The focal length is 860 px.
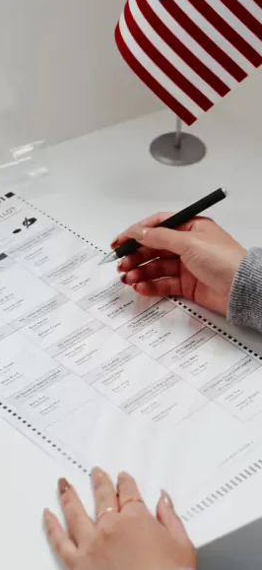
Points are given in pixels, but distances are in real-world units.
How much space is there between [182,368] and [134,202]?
0.32 meters

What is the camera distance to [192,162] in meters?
1.27

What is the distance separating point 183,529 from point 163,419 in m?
0.13

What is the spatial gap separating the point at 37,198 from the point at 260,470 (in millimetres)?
518

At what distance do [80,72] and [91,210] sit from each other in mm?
230

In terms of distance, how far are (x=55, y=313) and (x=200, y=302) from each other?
173 mm

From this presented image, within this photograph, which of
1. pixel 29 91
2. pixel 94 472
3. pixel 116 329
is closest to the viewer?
pixel 94 472

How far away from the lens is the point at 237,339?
995 millimetres

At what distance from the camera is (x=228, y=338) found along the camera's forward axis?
0.99m

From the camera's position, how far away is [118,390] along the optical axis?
932mm

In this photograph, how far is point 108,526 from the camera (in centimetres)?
80

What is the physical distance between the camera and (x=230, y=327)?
101cm

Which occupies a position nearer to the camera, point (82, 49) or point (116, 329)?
point (116, 329)

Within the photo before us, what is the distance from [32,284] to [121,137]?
36 centimetres

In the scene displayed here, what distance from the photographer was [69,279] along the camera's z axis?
3.50ft

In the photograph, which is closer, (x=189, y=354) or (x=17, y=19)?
(x=189, y=354)

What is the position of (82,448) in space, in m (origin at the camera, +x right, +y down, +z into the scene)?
(-0.05, 0.17, 0.88)

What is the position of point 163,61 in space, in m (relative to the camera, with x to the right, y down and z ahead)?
(0.04, -0.30, 1.16)

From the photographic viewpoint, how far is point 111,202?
119 cm

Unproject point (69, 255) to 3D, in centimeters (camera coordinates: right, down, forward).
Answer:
(-8, -4, 110)

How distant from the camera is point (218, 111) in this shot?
137cm

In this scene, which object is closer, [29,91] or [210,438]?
[210,438]

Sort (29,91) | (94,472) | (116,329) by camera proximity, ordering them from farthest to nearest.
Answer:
(29,91) > (116,329) > (94,472)
